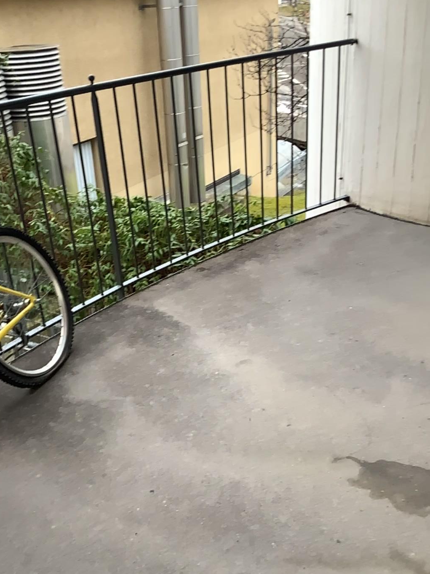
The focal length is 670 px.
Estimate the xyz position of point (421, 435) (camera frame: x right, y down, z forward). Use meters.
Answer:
(0.68, 0.49, 2.24)

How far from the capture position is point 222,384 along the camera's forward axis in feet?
8.45

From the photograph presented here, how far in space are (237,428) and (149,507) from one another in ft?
1.55

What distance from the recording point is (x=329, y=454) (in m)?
2.18

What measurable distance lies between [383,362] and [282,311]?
60 cm

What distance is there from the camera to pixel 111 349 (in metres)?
2.83

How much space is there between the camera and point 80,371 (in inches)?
105

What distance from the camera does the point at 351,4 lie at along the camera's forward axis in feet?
13.4

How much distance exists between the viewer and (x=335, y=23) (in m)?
4.25

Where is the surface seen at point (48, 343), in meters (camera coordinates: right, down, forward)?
(-0.68, 0.23, 2.70)

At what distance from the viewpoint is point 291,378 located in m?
2.60

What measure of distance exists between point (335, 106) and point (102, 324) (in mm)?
2272

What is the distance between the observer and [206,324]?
304 centimetres

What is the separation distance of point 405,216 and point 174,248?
1480 millimetres

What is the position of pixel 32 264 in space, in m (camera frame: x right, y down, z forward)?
(-0.77, -0.10, 2.79)

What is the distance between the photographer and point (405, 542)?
1816 millimetres

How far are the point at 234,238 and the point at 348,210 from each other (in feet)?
3.11

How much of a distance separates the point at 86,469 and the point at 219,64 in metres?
2.33
